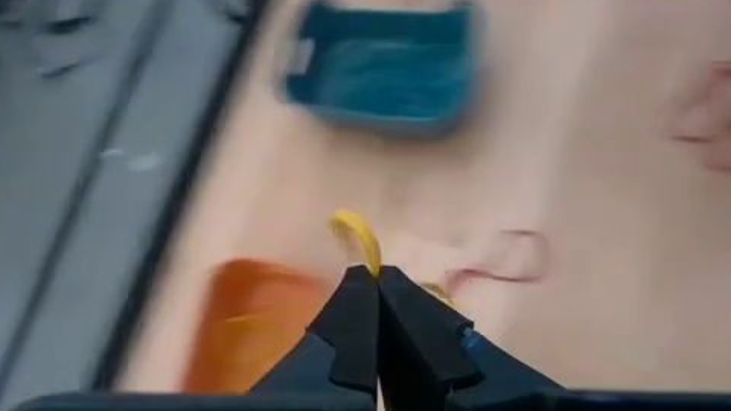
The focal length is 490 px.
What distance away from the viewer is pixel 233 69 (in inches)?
19.27

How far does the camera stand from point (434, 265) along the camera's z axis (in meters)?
0.38

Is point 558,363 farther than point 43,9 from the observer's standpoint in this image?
No

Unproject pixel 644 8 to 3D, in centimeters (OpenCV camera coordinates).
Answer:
(20.9, -14.8, 38.7)

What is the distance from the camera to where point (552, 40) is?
0.40 m

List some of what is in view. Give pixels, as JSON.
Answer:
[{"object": "yellow rubber band", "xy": [355, 238]}]

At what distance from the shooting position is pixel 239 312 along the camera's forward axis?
40.6 centimetres

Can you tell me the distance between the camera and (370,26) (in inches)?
16.82

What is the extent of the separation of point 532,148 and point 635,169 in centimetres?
7.0

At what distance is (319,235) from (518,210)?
16.0cm

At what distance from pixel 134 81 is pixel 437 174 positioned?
1630 millimetres

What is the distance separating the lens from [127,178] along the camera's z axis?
1602mm

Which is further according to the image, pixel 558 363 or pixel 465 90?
pixel 465 90

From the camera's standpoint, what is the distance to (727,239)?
333 mm

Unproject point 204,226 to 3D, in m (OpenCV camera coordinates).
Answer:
(-0.151, 0.019, 0.453)

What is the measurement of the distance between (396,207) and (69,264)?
1.58 metres

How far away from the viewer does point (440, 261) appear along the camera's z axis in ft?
1.25

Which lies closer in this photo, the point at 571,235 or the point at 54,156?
the point at 571,235
